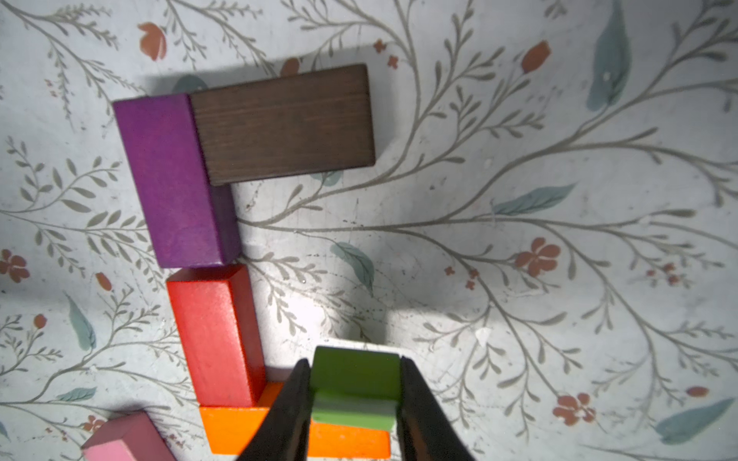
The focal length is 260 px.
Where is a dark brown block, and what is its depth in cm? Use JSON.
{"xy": [290, 125], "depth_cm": 8.5}
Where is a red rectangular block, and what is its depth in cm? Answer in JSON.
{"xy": [211, 296], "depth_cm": 10.6}
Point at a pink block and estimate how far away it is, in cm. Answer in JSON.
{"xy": [127, 439], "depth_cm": 13.4}
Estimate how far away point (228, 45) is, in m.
0.094
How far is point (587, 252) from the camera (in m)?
0.102
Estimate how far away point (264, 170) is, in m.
0.090
